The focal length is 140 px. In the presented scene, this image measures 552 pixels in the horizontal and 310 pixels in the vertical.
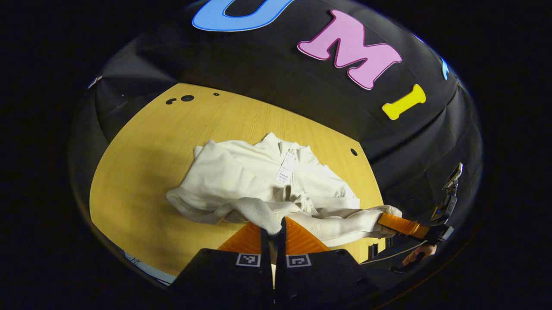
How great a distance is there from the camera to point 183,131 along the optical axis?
36.2cm

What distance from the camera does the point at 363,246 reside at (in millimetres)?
319

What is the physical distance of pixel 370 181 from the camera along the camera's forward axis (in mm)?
599

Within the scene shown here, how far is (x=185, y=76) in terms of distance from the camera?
1.424 ft

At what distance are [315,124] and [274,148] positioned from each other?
1.200ft

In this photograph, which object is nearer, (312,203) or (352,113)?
(312,203)

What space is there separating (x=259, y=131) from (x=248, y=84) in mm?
255

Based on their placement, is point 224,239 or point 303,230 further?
point 224,239

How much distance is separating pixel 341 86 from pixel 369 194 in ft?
1.834

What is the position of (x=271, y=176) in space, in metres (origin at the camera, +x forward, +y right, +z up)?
(0.373, -0.012, -0.059)

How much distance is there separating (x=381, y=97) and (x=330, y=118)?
0.304 meters

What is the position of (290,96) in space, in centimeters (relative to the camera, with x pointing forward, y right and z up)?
(54.9, 6.5, 30.2)

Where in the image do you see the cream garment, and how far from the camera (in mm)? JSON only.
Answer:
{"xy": [258, 181], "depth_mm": 346}

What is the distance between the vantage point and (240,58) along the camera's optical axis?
36.0 centimetres

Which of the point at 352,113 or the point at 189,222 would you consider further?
the point at 352,113

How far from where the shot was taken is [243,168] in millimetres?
346

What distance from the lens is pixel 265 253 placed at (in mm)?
67

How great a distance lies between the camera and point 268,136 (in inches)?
18.62
